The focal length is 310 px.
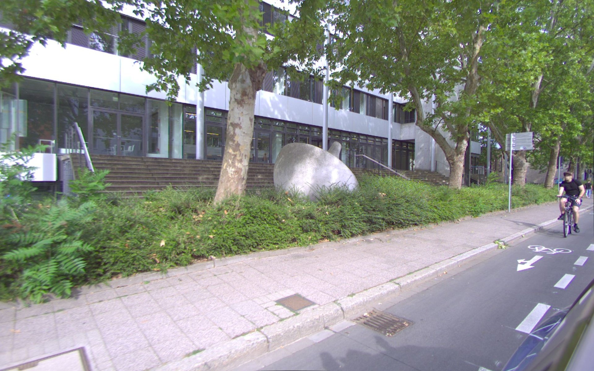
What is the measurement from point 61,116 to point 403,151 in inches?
1307

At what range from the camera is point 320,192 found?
6.89m

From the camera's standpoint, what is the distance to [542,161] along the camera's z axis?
203ft

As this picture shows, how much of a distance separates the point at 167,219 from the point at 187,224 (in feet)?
1.92

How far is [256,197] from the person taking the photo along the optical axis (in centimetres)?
628

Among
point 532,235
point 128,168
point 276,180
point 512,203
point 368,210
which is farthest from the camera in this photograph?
point 512,203

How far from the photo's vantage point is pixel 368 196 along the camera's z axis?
7.14m

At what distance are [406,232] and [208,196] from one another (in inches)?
197

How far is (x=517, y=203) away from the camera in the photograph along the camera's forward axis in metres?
15.3

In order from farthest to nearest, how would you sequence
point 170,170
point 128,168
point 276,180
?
point 170,170, point 128,168, point 276,180

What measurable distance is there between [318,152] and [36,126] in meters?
21.0

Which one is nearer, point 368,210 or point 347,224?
point 347,224

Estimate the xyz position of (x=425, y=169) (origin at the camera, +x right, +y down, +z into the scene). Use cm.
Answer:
(1178, -103, 2729)

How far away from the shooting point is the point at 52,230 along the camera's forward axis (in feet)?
11.0

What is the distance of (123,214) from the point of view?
419 centimetres

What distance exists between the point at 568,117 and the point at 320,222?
77.0ft

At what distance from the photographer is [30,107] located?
19420 millimetres

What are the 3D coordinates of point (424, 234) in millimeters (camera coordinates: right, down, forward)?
(3306, 1266, 7736)

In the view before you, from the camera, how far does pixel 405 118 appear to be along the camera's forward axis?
34.1 metres

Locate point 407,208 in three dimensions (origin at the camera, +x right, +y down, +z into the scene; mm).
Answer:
(3014, 675, 8074)

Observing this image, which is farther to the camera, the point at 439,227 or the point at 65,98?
the point at 65,98

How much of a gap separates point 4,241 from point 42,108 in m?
21.8

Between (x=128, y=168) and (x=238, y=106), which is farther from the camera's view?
(x=128, y=168)
